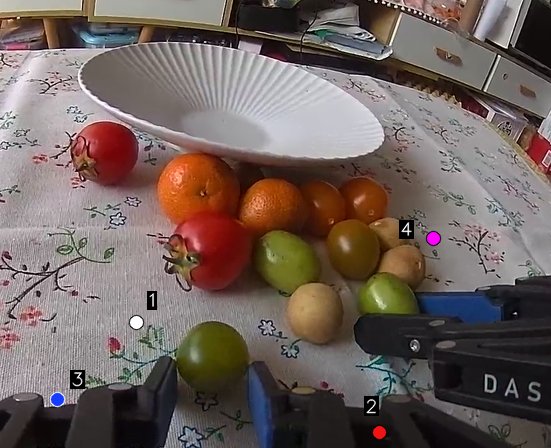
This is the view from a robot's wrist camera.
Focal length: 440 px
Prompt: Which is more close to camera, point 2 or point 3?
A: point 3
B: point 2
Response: B: point 2

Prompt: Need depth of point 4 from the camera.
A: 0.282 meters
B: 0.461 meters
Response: A: 0.282 meters

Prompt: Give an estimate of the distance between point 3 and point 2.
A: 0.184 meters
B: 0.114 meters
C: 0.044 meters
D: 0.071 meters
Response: B: 0.114 meters

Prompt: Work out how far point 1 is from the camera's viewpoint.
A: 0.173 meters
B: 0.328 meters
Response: A: 0.173 meters

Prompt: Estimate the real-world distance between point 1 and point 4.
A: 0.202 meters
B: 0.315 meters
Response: A: 0.202 meters

